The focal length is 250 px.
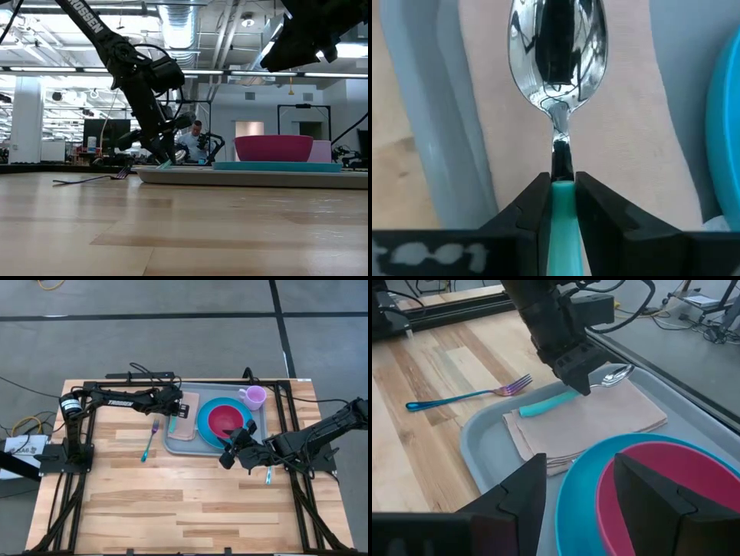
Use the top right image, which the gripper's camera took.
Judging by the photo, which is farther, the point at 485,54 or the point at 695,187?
the point at 695,187

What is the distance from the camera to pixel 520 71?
10.1cm

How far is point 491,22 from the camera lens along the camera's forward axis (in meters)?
0.143

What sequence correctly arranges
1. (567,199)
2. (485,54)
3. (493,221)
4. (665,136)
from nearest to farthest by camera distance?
(493,221) → (567,199) → (485,54) → (665,136)

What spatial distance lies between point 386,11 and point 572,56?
0.286 ft

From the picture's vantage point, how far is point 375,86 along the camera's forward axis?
121 mm

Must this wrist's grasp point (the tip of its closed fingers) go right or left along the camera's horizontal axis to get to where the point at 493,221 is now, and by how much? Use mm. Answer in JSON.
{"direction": "left", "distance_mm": 21}

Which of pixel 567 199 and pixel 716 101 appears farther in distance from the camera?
pixel 716 101

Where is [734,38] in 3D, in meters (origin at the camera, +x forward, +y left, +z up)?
(0.166, -0.115, 0.064)

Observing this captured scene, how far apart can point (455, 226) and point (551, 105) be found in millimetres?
70

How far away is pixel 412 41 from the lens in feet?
0.384

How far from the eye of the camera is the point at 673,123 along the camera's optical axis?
178mm

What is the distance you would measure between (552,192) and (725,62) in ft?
0.474

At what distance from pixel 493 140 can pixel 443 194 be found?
0.038 metres

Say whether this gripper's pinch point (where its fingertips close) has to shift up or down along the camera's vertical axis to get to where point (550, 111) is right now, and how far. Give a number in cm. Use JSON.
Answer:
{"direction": "up", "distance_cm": 3.1}

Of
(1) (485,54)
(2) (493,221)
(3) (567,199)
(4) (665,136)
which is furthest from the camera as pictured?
(4) (665,136)

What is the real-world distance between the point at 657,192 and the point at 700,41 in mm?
129

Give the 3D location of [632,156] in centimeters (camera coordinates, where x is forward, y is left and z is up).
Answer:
(15.9, -4.8, -1.2)

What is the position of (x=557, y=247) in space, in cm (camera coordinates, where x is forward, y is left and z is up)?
(9.4, 0.0, -4.2)

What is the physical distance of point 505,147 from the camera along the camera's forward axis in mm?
134

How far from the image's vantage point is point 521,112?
0.139m

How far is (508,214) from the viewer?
0.067 m

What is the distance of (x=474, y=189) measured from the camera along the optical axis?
12.6cm

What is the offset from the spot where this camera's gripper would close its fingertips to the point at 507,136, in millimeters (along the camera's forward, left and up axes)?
(25, 31, 21)

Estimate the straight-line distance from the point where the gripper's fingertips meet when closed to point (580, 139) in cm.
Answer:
4.5

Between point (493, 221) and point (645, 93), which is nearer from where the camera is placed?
point (493, 221)

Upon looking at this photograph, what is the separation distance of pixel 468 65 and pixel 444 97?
2.3cm
